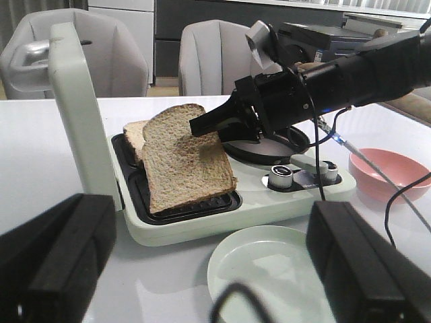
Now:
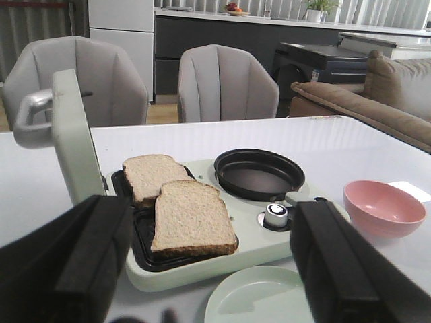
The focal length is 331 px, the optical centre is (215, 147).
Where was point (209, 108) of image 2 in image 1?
[210, 83]
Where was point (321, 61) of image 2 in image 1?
[325, 41]
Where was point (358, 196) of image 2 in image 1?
[364, 162]
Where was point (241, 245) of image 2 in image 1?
[245, 203]
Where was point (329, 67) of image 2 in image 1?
[333, 47]
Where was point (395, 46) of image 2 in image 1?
[401, 26]
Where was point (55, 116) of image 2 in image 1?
[52, 55]
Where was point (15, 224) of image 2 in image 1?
[13, 185]
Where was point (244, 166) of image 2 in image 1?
hidden
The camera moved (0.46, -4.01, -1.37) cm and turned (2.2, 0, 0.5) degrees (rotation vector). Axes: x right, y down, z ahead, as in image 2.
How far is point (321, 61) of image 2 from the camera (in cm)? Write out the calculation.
Match in image 1: (325, 41)
Lens distortion: small
Corrected for the turn = (325, 41) rotated by (-2.2, 0, -0.5) degrees = (323, 54)
Parallax in y = 54 - 61 = -7 px, too small to triangulate
Estimated depth ≈ 213.5 cm
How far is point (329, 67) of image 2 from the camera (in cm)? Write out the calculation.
Match in image 1: (333, 47)
Lens distortion: small
Corrected for the turn = (333, 47) rotated by (-2.2, 0, -0.5) degrees = (331, 60)
Parallax in y = 60 - 67 = -7 px, too small to triangulate
Estimated depth ≈ 211.2 cm
